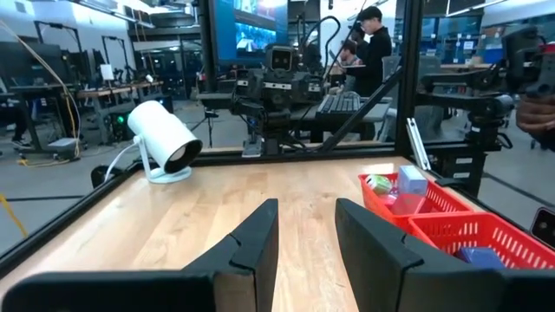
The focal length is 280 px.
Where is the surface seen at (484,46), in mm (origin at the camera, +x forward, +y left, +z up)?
(4178, -3077, 1695)

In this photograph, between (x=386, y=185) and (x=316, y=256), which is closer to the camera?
(x=316, y=256)

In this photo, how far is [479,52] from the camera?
403.2 cm

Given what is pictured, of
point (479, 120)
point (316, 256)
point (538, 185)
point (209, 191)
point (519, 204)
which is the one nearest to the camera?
point (316, 256)

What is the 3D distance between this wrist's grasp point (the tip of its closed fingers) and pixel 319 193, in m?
0.469

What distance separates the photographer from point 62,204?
7.944 feet

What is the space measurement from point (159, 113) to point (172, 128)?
49 millimetres

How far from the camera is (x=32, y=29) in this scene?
13.291 ft

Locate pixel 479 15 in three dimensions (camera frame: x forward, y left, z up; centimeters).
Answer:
(430.1, -308.7, 222.8)

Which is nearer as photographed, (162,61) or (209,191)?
(209,191)

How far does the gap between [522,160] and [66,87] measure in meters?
5.577

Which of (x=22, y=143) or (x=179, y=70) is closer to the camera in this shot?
(x=22, y=143)

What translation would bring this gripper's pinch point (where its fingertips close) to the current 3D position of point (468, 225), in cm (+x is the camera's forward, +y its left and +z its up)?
(25.2, -23.5, -6.8)

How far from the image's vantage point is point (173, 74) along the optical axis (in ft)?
16.758

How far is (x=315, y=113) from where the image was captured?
97.3 cm

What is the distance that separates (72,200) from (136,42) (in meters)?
3.605

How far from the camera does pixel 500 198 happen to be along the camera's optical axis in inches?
85.87

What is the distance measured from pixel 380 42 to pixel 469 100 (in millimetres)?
1947

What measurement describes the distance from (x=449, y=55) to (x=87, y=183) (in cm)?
542.4

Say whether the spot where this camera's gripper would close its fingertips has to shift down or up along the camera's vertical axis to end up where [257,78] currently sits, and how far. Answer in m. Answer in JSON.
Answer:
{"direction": "up", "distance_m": 0.180}

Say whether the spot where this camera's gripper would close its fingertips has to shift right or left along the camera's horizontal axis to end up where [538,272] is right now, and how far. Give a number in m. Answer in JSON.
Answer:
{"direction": "right", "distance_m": 0.023}

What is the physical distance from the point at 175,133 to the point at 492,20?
5.369 meters

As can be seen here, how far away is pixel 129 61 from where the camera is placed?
5.030m

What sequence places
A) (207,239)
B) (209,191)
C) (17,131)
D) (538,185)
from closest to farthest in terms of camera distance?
(207,239), (209,191), (538,185), (17,131)

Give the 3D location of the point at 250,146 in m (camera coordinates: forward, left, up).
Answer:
(0.828, 0.087, 0.036)

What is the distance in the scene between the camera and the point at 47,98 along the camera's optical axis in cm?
370.3

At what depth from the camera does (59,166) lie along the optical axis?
11.156 ft
